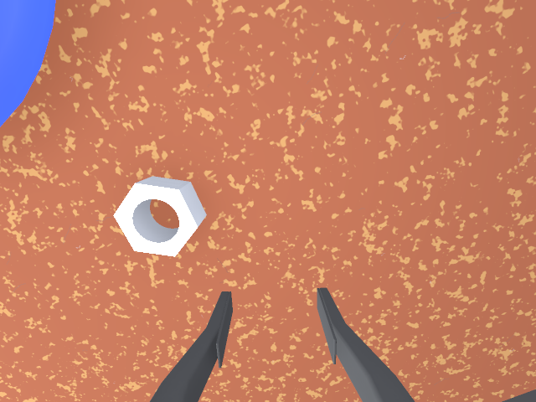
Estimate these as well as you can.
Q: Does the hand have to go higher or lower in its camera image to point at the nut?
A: up
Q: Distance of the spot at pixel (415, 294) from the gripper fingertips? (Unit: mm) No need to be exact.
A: 106 mm
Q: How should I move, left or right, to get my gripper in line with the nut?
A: left
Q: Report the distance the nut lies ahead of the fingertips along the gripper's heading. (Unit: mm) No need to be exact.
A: 25 mm
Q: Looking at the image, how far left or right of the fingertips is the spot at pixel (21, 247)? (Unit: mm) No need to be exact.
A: left by 160 mm
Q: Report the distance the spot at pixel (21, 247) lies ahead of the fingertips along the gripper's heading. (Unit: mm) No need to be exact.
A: 36 mm
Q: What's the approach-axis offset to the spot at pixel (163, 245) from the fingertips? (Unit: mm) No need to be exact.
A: 15 mm
